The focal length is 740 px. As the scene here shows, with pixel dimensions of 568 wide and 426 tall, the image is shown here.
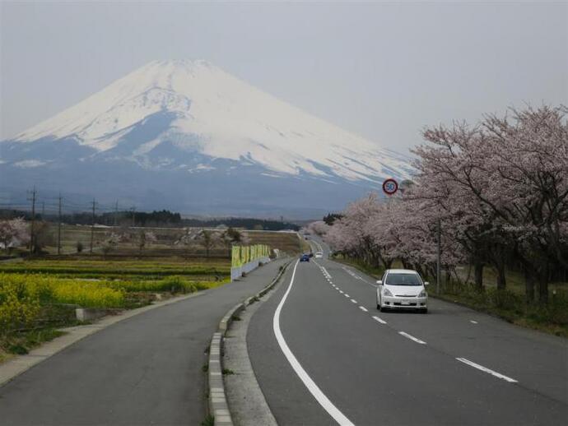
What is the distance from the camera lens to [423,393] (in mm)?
9281

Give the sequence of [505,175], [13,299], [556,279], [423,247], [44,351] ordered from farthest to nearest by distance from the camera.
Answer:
[556,279], [423,247], [505,175], [13,299], [44,351]

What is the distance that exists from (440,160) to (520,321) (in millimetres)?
7285

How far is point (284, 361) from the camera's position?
12.2 meters

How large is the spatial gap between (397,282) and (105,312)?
9791 mm

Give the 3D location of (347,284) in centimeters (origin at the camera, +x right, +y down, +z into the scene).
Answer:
(427, 476, 4947)

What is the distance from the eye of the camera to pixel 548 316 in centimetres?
2016

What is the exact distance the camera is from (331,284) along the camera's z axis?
4847cm

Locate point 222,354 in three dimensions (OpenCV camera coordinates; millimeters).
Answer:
(-1062, 2459, 12812)

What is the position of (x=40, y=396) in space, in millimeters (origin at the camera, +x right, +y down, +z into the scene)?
(-2857, 2161, 8688)

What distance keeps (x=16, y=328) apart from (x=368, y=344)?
7.79 m

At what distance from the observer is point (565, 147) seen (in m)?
19.5

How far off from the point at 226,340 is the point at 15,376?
5.93m

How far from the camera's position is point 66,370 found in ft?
34.9

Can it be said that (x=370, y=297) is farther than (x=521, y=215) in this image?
Yes

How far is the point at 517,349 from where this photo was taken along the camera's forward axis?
1455 cm

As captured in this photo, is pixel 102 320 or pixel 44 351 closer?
pixel 44 351

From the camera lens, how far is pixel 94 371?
1069 centimetres

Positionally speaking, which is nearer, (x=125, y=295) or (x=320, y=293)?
(x=125, y=295)

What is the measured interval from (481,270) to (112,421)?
103ft

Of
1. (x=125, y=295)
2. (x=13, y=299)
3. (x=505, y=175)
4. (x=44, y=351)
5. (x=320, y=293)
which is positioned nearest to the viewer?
(x=44, y=351)

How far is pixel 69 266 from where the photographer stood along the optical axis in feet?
230

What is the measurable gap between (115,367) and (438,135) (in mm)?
19076
